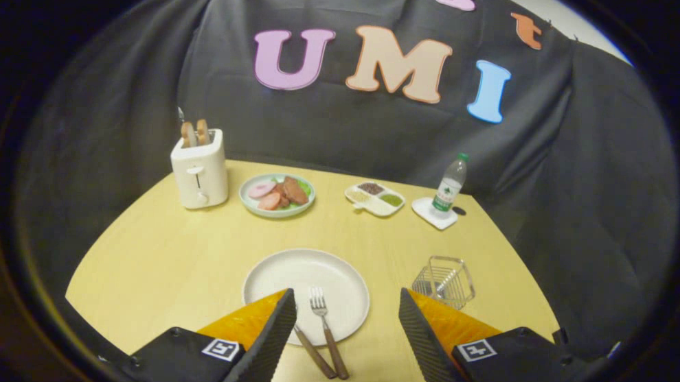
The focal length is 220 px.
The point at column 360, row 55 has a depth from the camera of 741 mm.
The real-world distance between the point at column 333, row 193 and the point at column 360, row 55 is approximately 640 mm.
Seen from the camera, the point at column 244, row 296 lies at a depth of 306 mm.
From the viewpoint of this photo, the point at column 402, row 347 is 261 mm away.
